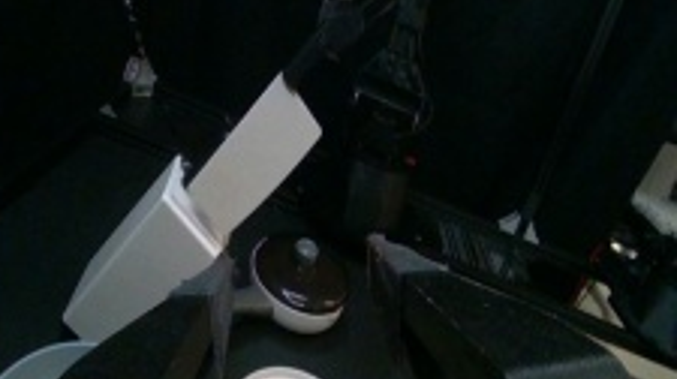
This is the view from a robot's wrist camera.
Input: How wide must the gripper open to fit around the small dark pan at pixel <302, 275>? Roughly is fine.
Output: About 11 centimeters.
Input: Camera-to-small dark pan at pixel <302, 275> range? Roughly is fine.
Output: About 56 centimeters.
